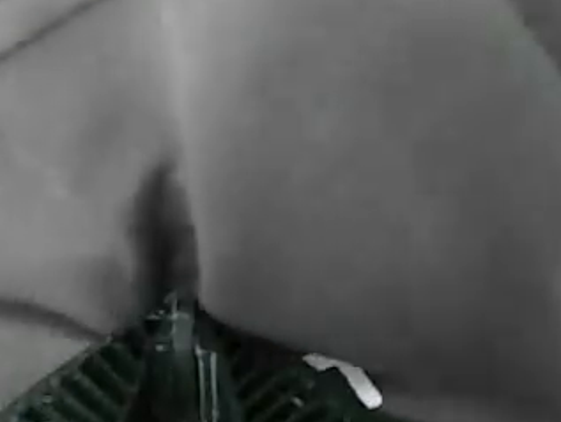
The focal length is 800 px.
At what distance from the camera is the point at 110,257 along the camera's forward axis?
0.371 ft

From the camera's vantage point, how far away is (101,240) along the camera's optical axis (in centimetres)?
11.2

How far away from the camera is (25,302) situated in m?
0.12

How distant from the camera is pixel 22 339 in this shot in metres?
0.12

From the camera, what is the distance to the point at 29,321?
11.7 cm

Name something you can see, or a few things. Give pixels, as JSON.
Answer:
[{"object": "olive shirt", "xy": [383, 126]}]

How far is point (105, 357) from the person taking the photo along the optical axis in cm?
11.2

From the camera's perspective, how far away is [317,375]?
111 mm

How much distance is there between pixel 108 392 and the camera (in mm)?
105

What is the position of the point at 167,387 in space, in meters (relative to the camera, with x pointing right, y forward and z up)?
(-0.017, 0.117, -0.026)

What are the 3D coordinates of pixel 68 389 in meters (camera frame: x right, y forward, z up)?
(-0.028, 0.104, -0.023)
